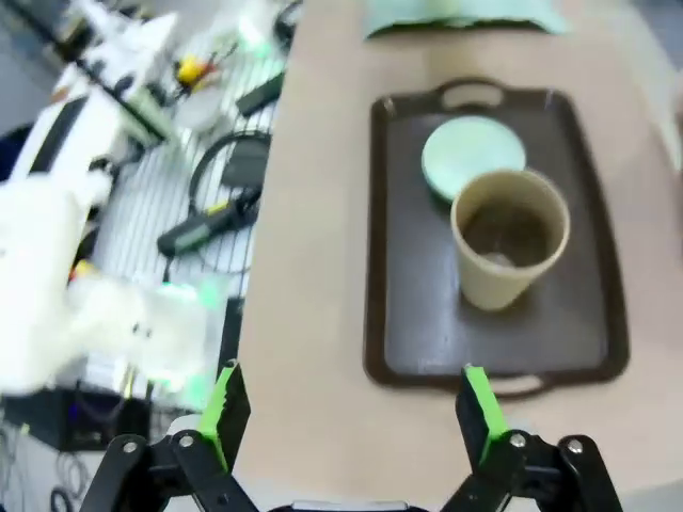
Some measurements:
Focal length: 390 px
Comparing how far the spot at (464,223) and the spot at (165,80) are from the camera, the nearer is the spot at (464,223).
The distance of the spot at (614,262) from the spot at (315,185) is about 38.5 cm.
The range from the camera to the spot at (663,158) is 39.7 cm.
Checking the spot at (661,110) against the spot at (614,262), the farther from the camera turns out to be the spot at (661,110).
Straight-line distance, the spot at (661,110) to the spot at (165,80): 113.0 cm.
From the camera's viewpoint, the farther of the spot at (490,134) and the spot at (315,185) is the spot at (315,185).
